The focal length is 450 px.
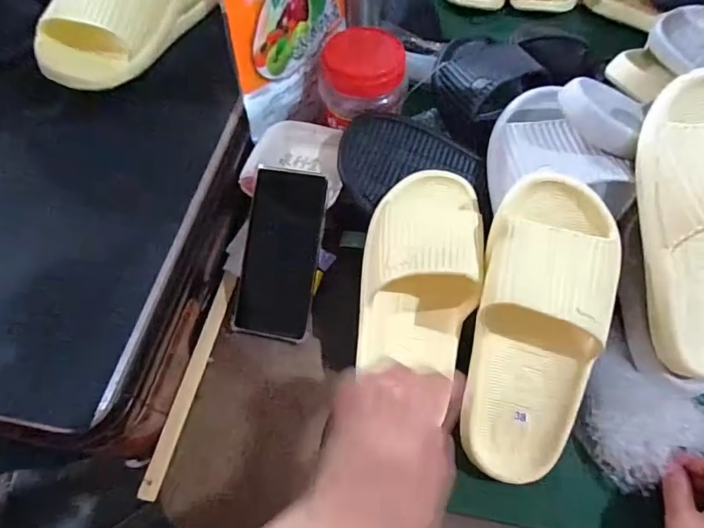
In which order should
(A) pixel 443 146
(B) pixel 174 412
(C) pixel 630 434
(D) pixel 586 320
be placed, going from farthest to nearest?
(A) pixel 443 146
(B) pixel 174 412
(C) pixel 630 434
(D) pixel 586 320

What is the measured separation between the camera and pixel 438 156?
1.518ft

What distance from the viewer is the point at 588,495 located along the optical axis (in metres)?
0.377

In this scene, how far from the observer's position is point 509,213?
1.236ft

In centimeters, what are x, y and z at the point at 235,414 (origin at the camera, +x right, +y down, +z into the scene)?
(-10.9, 14.1, 42.2)

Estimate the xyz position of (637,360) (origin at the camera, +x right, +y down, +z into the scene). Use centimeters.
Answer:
(26.0, 8.8, 41.2)

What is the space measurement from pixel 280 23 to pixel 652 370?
0.461 meters

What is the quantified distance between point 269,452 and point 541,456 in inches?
9.09

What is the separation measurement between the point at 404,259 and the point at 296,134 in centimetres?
21.4

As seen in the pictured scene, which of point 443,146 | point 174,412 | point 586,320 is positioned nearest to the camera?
point 586,320

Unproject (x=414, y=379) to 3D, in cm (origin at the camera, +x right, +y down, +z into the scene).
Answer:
(4.4, 8.2, 31.9)

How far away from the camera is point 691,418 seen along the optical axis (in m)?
0.383

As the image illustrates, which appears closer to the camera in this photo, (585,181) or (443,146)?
(585,181)

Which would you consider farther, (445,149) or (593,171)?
(445,149)

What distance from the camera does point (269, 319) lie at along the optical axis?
0.450 metres

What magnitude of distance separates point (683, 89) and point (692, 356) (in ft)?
0.729

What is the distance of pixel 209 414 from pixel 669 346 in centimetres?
41.0

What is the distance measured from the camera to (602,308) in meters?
0.355

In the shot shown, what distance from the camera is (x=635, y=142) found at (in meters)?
0.382

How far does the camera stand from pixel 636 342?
0.413 metres

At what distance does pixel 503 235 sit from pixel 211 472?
1.062 ft

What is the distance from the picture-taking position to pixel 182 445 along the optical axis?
0.408m
